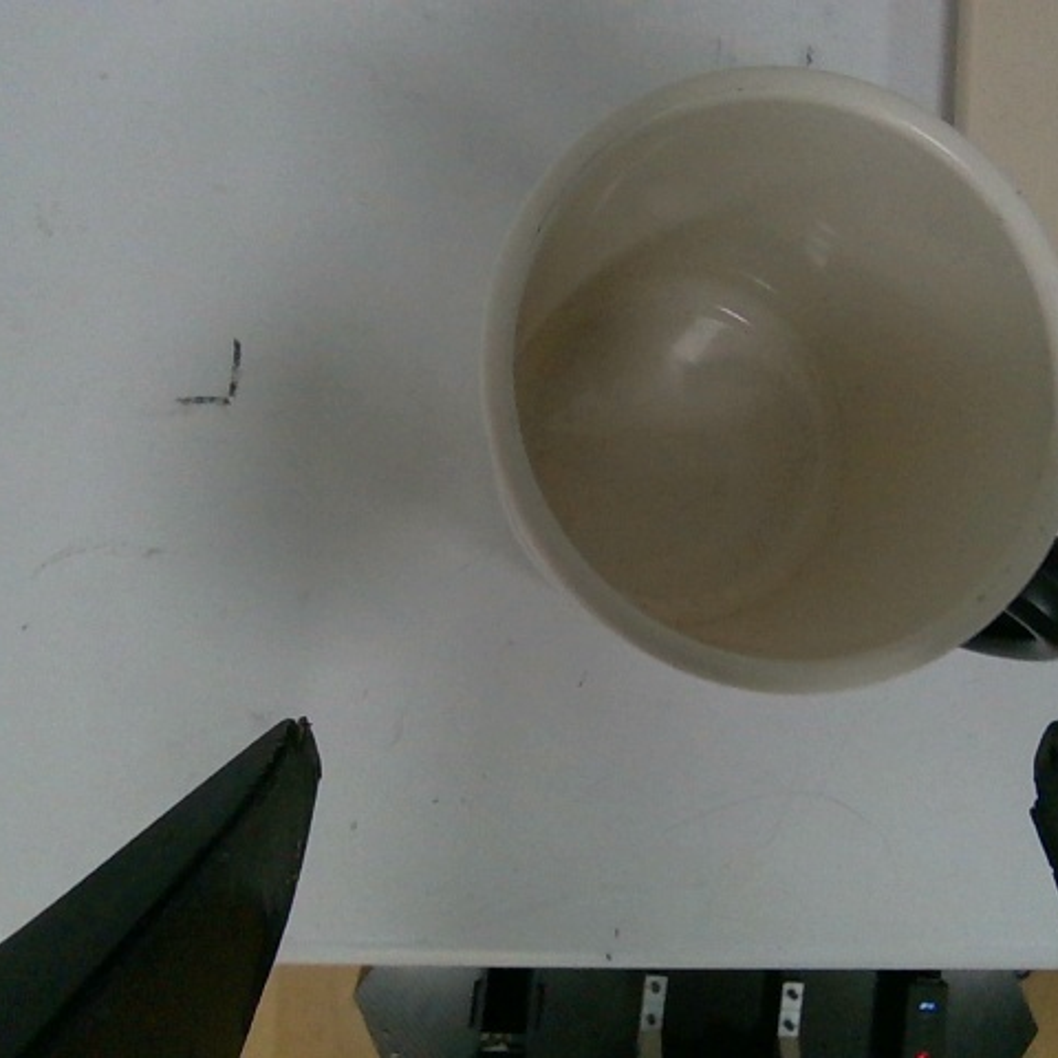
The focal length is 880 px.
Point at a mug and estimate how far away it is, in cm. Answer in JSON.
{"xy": [787, 384], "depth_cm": 21.6}
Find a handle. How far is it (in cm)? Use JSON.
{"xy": [1043, 622], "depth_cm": 15.7}
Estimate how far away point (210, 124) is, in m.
0.206
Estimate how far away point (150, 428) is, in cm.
20.1
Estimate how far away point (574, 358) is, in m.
0.207
